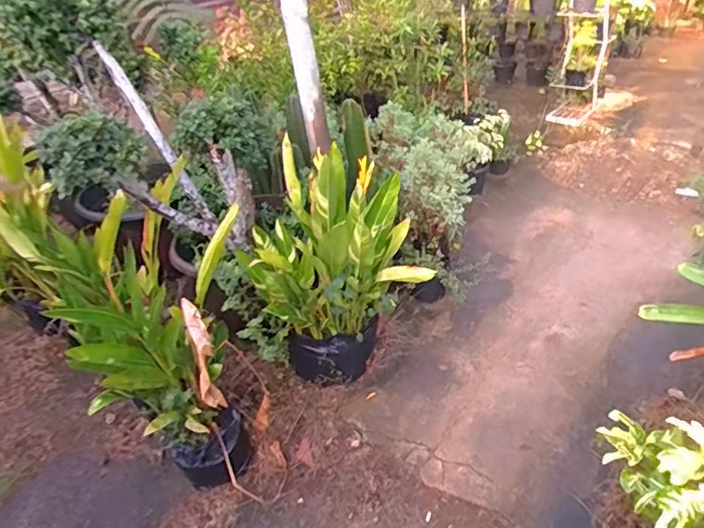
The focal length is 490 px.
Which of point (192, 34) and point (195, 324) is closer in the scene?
point (195, 324)

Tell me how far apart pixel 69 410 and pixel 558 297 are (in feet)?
7.232

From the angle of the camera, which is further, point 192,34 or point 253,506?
point 192,34

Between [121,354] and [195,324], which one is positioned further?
[121,354]

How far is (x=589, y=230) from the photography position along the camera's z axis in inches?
104.36

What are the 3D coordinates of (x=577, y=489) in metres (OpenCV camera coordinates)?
(0.708, 0.706, 1.501)

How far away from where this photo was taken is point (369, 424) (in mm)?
1813

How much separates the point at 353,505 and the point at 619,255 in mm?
1813

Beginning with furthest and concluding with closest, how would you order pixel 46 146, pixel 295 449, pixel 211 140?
pixel 295 449
pixel 211 140
pixel 46 146

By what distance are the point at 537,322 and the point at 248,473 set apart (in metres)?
1.312

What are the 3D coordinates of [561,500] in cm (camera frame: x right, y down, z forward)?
(65.1, 73.4, 148.8)

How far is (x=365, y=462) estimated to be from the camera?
5.627 feet

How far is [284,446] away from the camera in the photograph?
184.6 cm

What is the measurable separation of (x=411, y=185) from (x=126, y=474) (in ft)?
5.154

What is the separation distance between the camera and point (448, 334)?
84.80 inches

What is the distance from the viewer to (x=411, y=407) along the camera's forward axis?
1.863 m

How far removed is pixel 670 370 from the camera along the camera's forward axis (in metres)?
1.787

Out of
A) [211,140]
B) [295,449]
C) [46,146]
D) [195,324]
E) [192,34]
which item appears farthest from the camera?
[192,34]

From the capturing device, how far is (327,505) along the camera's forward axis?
1652 mm

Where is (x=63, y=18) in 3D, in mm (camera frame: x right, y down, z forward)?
(-933, -795, 1650)

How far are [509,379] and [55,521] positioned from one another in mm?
1693

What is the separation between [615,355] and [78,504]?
2.076 m

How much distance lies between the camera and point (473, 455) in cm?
165.1
